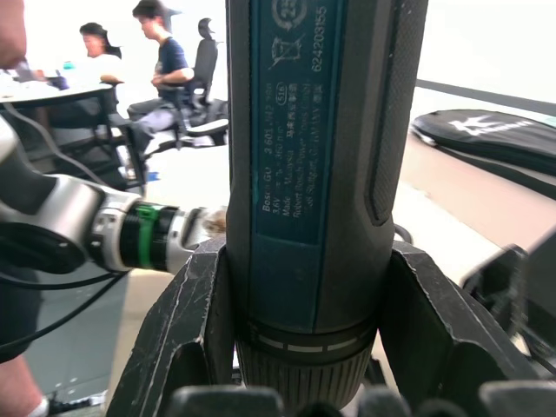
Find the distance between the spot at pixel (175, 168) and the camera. Around 616mm
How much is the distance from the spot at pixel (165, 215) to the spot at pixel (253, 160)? Around 227mm
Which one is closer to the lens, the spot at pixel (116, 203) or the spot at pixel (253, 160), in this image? The spot at pixel (253, 160)
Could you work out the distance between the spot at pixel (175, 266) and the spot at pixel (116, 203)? Around 71mm
